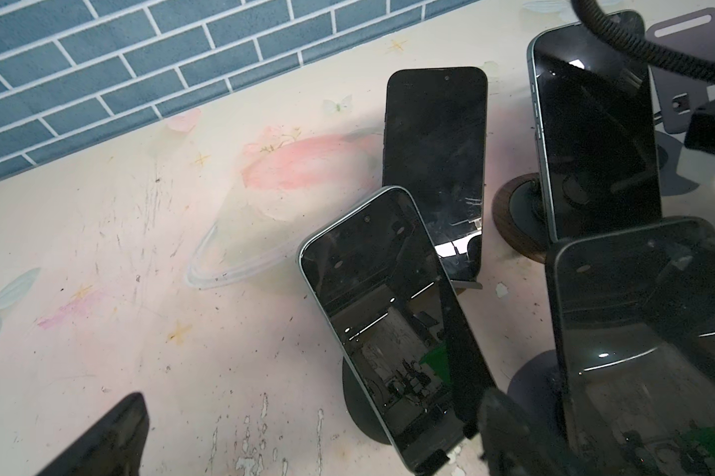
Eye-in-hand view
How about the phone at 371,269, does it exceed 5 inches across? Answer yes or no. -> No.
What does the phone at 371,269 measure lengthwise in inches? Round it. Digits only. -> 6
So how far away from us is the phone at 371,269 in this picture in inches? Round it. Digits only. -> 7
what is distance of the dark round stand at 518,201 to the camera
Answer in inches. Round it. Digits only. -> 12
